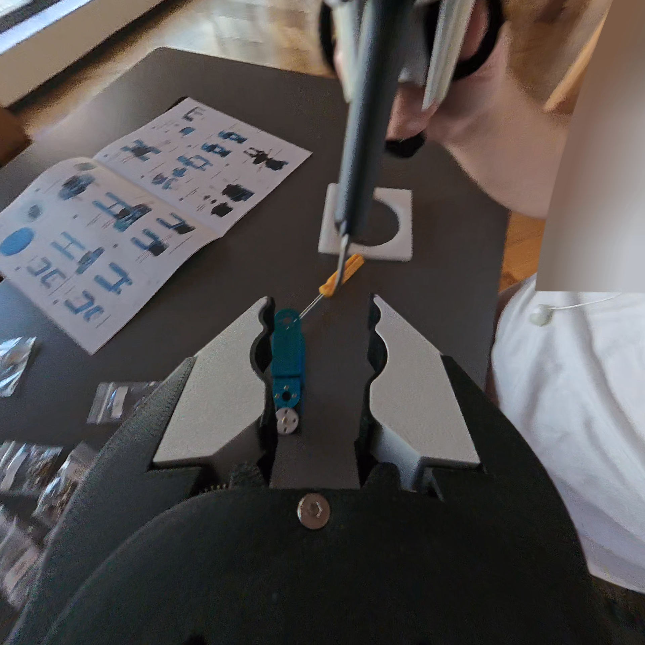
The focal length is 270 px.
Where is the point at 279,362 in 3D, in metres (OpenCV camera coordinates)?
(-0.038, 0.035, 0.237)

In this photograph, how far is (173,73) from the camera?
0.540m

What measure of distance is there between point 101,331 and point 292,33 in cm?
395.7

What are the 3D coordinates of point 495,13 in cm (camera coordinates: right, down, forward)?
(7.3, -13.1, 11.5)

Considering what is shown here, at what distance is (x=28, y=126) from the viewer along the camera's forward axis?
2.170 meters

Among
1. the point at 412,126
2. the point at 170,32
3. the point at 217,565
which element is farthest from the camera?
the point at 170,32

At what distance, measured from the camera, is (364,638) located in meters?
0.037

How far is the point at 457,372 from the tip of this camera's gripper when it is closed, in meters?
0.085

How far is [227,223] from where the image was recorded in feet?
1.223

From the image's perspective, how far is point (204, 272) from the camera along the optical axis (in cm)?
34.2

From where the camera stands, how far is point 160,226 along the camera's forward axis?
35.8 centimetres

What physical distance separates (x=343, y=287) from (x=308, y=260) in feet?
0.195

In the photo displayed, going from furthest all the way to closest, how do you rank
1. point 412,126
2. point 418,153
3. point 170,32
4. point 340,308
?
1. point 170,32
2. point 418,153
3. point 340,308
4. point 412,126

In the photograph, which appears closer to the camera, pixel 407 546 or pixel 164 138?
pixel 407 546

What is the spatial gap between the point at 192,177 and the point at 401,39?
1.374ft

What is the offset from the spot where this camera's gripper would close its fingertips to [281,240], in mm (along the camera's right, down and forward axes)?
(-55, -96, 210)

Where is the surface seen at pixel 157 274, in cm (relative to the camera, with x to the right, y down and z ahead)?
(-20.2, -5.9, 33.2)

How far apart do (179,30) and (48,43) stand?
4.107 feet

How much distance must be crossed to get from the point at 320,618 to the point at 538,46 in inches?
171.87

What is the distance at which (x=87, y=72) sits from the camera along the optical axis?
8.311 ft

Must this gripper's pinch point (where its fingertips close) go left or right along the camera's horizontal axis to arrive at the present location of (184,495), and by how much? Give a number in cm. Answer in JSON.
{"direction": "left", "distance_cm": 2.8}

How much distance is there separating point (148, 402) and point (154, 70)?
77.1cm

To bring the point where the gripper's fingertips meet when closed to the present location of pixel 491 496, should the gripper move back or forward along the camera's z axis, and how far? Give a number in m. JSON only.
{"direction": "back", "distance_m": 0.097}

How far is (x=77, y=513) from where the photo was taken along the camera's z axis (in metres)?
0.054

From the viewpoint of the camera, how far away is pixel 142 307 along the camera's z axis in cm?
32.2
